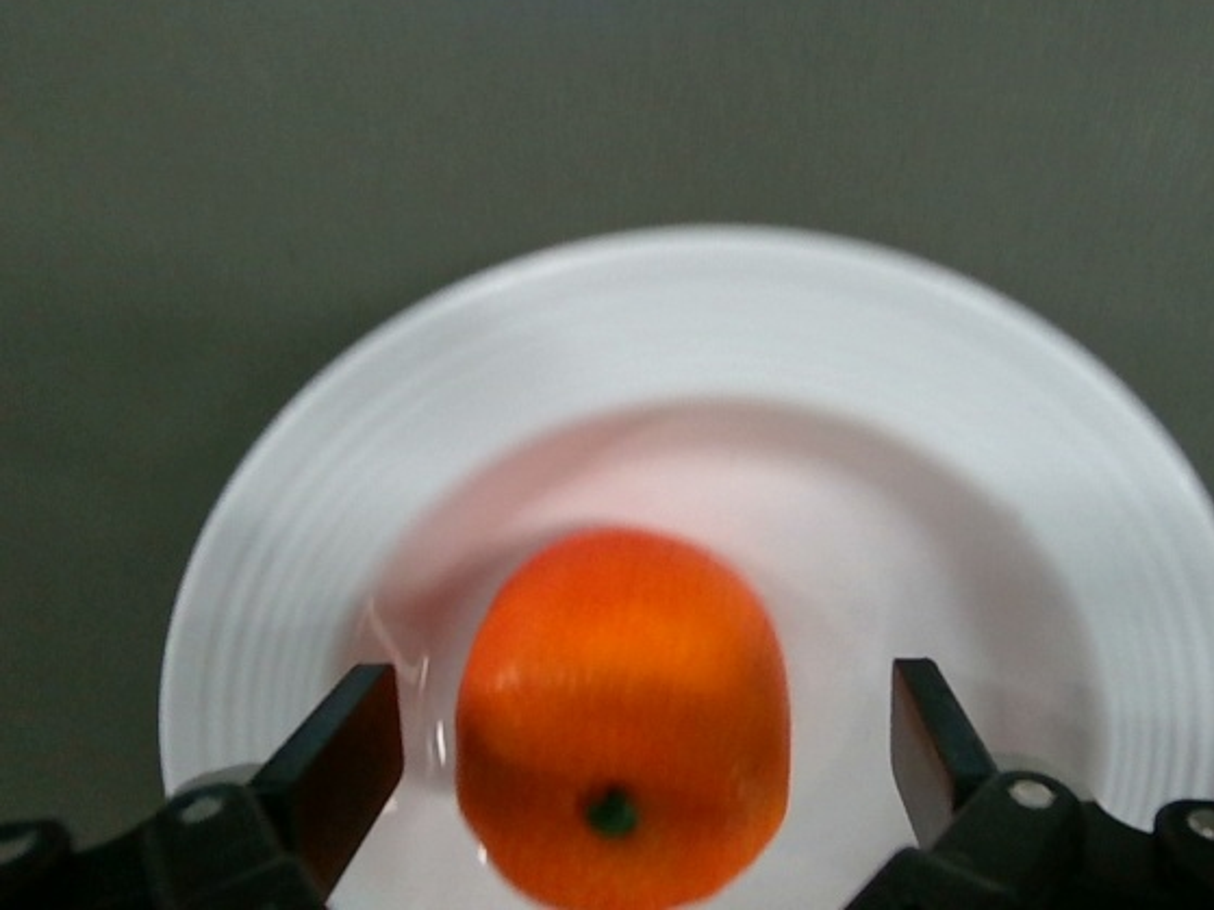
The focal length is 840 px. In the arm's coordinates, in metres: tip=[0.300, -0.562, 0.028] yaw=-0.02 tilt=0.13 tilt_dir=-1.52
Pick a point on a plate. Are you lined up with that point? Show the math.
Plate: pixel (1043, 455)
Where the gripper would land: (648, 716)
Gap right in the picture ≈ 0.076 m
Gap up in the picture ≈ 0.050 m
Picture right, in the arm's axes = (cos(yaw), sin(yaw)) = (cos(-0.02), sin(-0.02)) = (1.000, -0.020)
Picture up, in the arm's axes = (-sin(yaw), cos(yaw)) = (0.020, 1.000)
Move = gap right × picture right + gap up × picture up = 0.076 × (1.000, -0.020) + 0.050 × (0.020, 1.000) = (0.077, 0.048) m
New position = tip + move = (0.300, -0.562) + (0.077, 0.048) = (0.377, -0.514) m
Length of the move = √(0.077² + 0.048²) = 0.091 m
Lined up (within 0.02 m)? 0.091 ≥ 0.02, so no
